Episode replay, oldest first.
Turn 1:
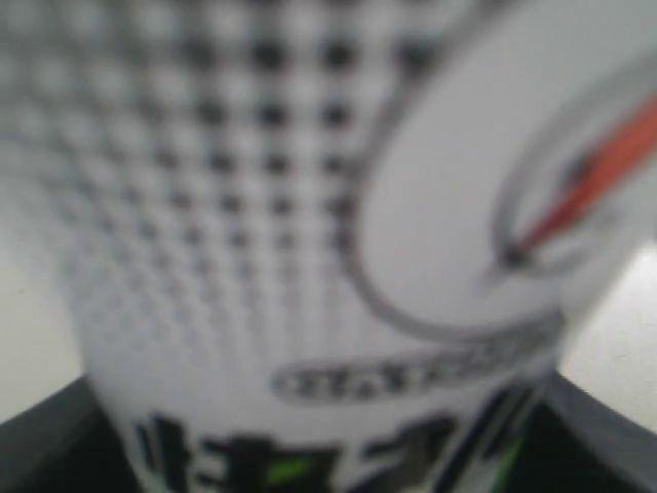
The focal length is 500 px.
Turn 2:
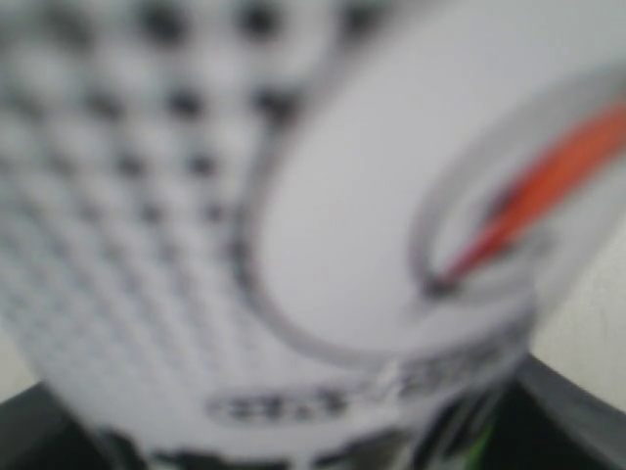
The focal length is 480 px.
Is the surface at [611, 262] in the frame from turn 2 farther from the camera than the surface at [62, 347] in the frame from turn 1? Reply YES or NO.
NO.
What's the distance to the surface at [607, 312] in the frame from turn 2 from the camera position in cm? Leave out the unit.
14.9
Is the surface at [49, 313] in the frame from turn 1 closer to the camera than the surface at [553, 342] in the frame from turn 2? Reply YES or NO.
NO.
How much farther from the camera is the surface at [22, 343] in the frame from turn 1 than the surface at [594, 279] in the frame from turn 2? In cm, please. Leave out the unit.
3.2
